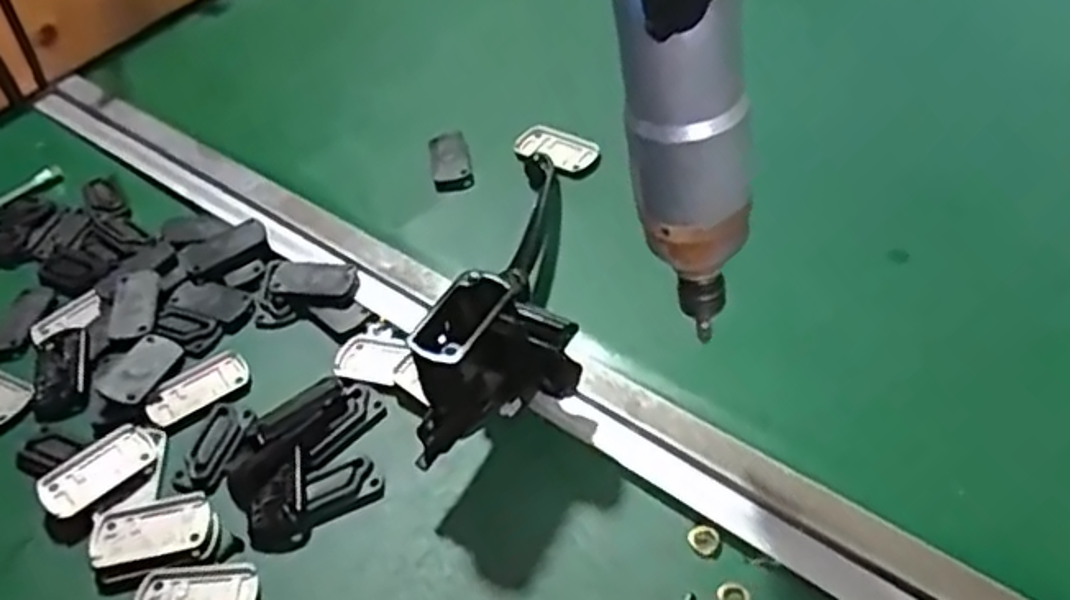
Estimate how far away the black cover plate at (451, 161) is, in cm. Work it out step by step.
Edge pixels: (445, 132), (455, 191)
Actual span ~ 3.7 cm
Span in pixels = sqrt((455 - 445)**2 + (191 - 132)**2) = 60 px
Focal length ~ 920 px
Depth = focal length * actual span / span in pixels = 920 * 3.7 / 60 = 56.7 cm
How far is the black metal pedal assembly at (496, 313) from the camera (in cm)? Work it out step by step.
Edge pixels: (457, 131), (428, 468)
Actual span ~ 17.3 cm
Span in pixels = sqrt((457 - 428)**2 + (468 - 131)**2) = 338 px
Depth = focal length * actual span / span in pixels = 920 * 17.3 / 338 = 47.1 cm
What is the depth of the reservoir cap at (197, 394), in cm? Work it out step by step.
Edge pixels: (146, 416), (247, 362)
Actual span ~ 5.9 cm
Span in pixels = sqrt((247 - 146)**2 + (416 - 362)**2) = 115 px
Depth = focal length * actual span / span in pixels = 920 * 5.9 / 115 = 47.2 cm
